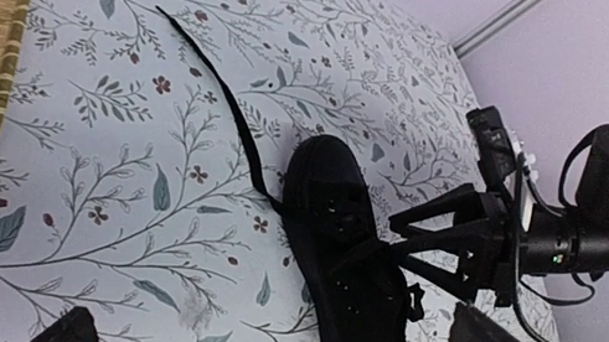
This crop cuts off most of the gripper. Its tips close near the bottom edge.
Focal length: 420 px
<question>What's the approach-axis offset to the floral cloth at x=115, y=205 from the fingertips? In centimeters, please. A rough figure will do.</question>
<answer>The floral cloth at x=115, y=205 is 15 cm ahead.</answer>
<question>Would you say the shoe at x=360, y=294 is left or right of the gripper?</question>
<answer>It's right for the shoe at x=360, y=294.</answer>
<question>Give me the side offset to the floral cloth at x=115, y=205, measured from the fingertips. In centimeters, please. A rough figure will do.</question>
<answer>Probably 10 cm to the left.</answer>
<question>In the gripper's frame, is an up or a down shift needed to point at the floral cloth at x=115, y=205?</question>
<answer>The gripper should go down.</answer>
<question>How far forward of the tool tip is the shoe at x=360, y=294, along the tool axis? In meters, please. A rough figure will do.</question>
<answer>Estimated 0.14 m.</answer>
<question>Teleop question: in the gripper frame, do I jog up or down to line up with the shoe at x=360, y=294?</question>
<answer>Go down.</answer>
